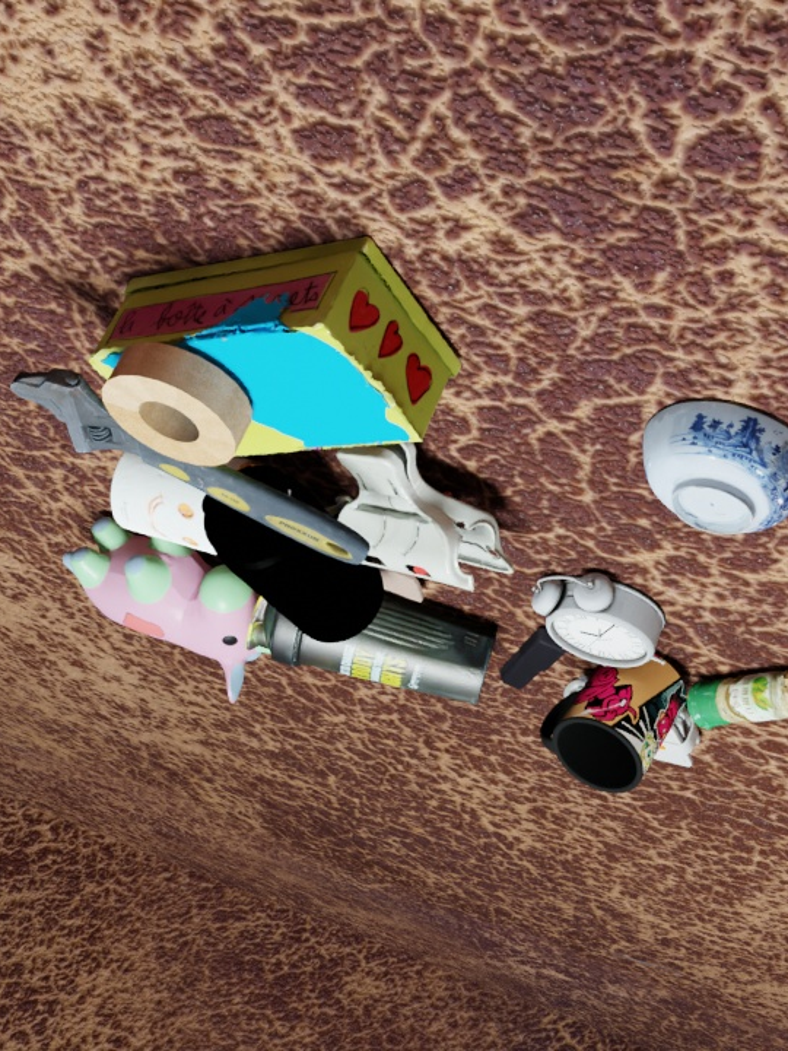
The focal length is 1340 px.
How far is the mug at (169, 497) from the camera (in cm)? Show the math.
Edge pixels: (110, 499), (216, 552)
Physical size across the line of sight ≈ 9.8 cm
Size in the image = √((216 − 110)² + (552 − 499)²) = 119 px
Distance from the camera = focal length × physical size ÷ size in the image = 1340 × 9.8 ÷ 119 = 110.4 cm
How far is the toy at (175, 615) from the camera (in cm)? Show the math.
Edge pixels: (92, 537), (264, 654)
Physical size across the line of sight ≈ 20.3 cm
Size in the image = √((264 − 92)² + (654 − 537)²) = 208 px
Distance from the camera = focal length × physical size ÷ size in the image = 1340 × 20.3 ÷ 208 = 130.8 cm
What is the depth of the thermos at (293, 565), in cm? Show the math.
Edge pixels: (204, 527), (382, 606)
Physical size across the line of sight ≈ 15.5 cm
Size in the image = √((382 − 204)² + (606 − 527)²) = 195 px
Distance from the camera = focal length × physical size ÷ size in the image = 1340 × 15.5 ÷ 195 = 106.5 cm
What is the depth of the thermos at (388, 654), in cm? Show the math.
Edge pixels: (257, 611), (489, 662)
Physical size across the line of sight ≈ 21.7 cm
Size in the image = √((489 − 257)² + (662 − 611)²) = 238 px
Distance from the camera = focal length × physical size ÷ size in the image = 1340 × 21.7 ÷ 238 = 122.2 cm
